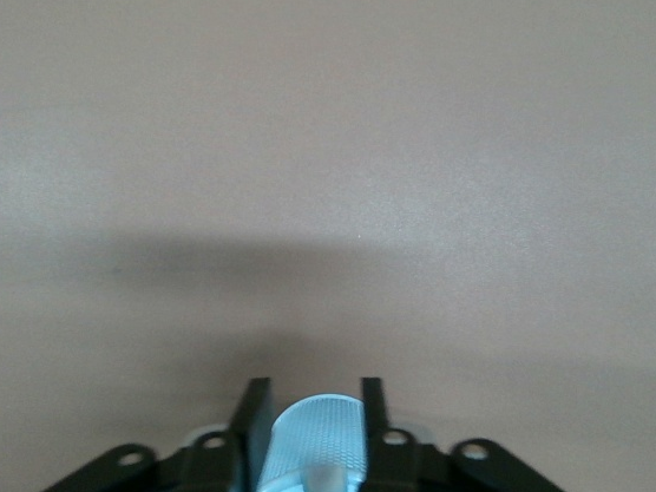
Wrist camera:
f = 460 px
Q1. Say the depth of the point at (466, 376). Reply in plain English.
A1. The point at (466, 376) lies at roughly 0.270 m from the camera.

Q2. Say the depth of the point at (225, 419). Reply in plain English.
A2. The point at (225, 419) lies at roughly 0.278 m from the camera.

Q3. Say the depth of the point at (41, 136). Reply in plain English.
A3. The point at (41, 136) lies at roughly 0.283 m from the camera.

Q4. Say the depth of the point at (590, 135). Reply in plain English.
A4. The point at (590, 135) lies at roughly 0.265 m from the camera.

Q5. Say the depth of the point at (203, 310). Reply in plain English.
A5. The point at (203, 310) lies at roughly 0.278 m from the camera.

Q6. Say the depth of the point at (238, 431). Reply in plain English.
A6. The point at (238, 431) lies at roughly 0.126 m from the camera.

